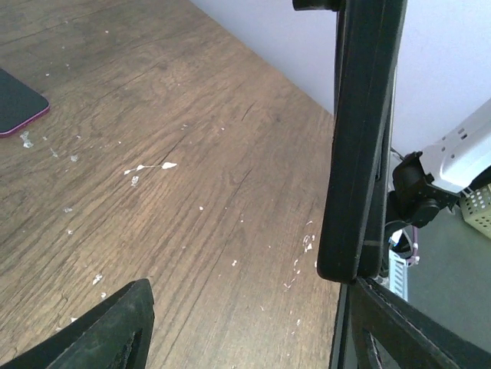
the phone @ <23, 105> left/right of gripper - left
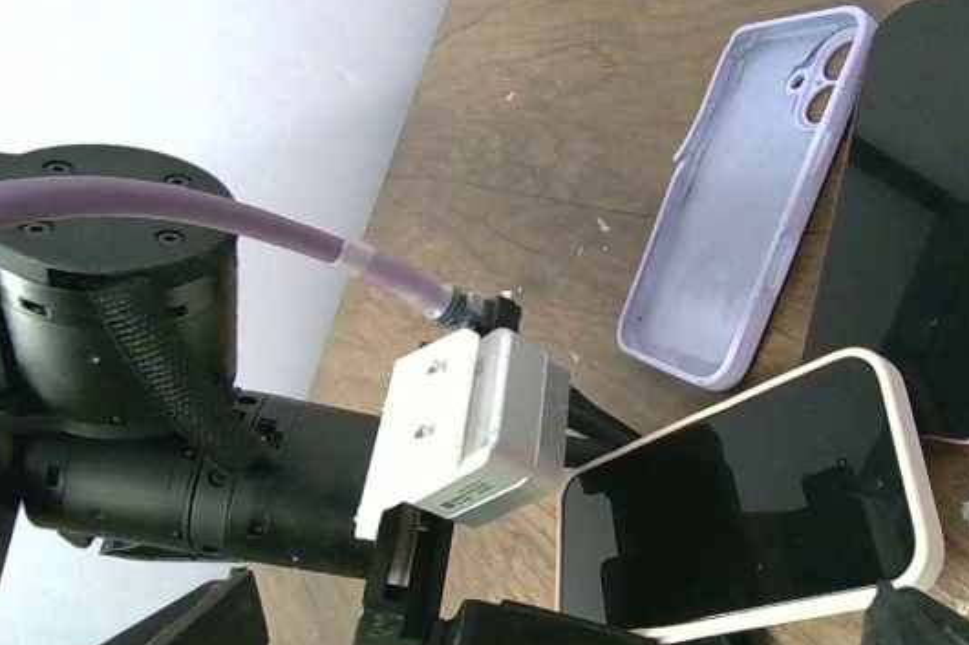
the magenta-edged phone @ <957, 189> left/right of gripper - right
